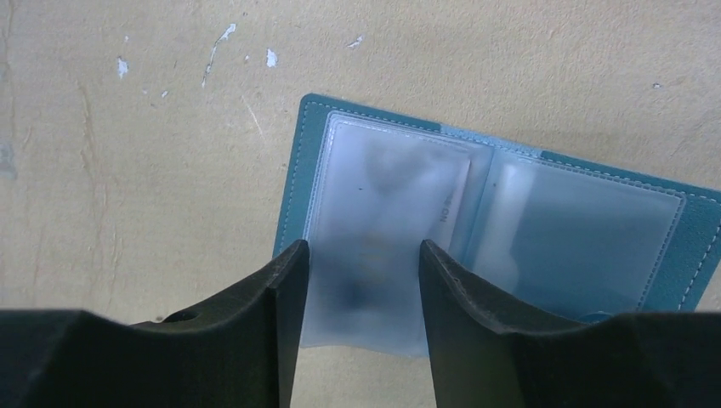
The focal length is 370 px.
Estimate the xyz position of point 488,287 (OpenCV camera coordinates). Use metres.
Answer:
(0.031, 0.020, 0.095)

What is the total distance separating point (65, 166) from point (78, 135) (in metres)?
0.018

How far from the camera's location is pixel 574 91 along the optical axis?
0.143 metres

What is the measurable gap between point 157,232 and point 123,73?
0.247ft

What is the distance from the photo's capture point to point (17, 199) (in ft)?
0.620

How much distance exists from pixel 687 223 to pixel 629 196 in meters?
0.026

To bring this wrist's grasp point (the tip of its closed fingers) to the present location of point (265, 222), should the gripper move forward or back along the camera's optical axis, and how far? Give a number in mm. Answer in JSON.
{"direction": "forward", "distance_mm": 23}

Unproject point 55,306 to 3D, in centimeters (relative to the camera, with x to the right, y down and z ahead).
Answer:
(-17.2, 5.3, 20.1)

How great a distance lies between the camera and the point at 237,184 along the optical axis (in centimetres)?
17.1

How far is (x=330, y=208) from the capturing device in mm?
159

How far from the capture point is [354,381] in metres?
0.185

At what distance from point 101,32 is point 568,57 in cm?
19.9

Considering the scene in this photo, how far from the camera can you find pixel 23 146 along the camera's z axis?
182 millimetres

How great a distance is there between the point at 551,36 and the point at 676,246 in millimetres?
99

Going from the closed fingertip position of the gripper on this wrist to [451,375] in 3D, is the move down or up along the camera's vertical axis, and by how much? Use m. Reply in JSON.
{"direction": "down", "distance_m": 0.025}

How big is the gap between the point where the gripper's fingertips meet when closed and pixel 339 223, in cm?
1.7

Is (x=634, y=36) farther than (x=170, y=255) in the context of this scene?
No

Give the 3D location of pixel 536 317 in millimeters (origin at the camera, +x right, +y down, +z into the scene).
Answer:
(33, 21, 73)

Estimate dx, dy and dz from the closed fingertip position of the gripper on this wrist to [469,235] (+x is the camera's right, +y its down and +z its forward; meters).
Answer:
(0.044, -0.005, 0.003)

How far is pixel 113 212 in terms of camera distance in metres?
0.183

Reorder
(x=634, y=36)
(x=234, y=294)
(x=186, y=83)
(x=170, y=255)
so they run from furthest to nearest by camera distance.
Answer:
(x=170, y=255)
(x=186, y=83)
(x=634, y=36)
(x=234, y=294)

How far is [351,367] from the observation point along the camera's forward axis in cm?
18.4

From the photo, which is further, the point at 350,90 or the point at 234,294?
the point at 350,90

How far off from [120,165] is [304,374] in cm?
13.8

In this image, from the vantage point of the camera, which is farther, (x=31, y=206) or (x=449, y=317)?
(x=31, y=206)

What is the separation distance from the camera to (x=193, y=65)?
0.161 meters

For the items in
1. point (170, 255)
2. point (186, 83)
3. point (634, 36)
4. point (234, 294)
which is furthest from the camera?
point (170, 255)
